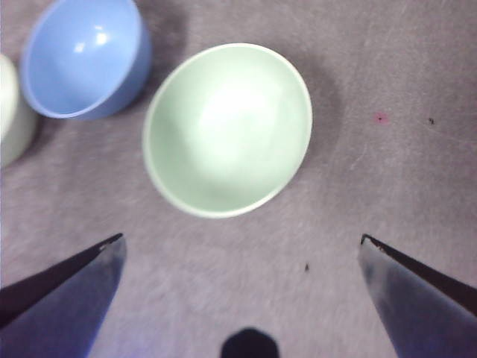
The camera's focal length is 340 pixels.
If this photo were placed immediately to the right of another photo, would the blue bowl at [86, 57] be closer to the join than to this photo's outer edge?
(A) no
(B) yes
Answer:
(B) yes
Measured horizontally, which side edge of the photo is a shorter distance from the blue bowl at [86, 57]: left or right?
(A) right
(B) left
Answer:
(B) left
